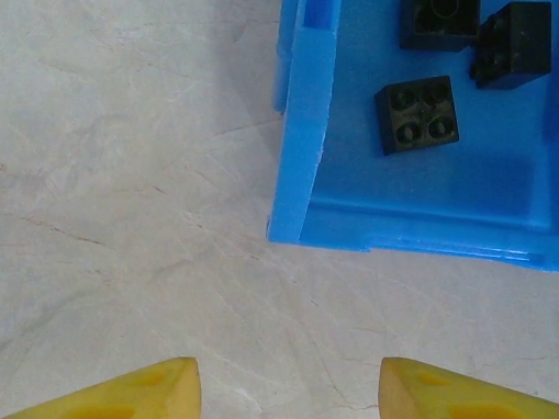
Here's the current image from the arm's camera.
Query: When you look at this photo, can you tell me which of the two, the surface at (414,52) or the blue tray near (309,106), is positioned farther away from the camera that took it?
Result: surface at (414,52)
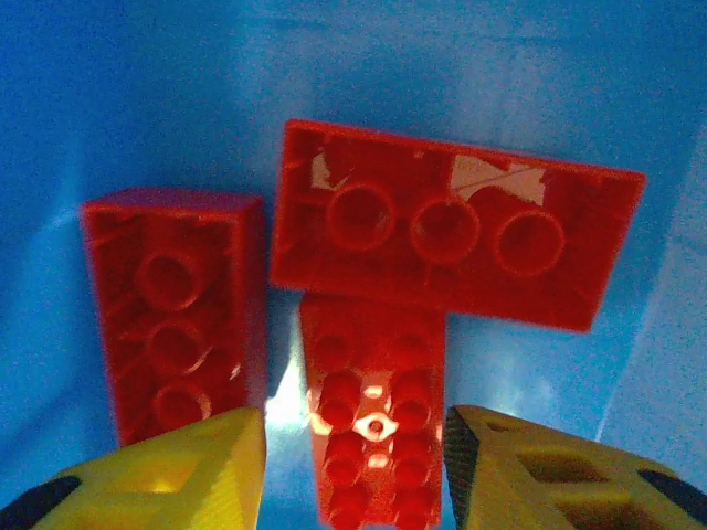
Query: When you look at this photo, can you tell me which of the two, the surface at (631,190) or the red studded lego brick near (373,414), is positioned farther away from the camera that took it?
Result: red studded lego brick near (373,414)
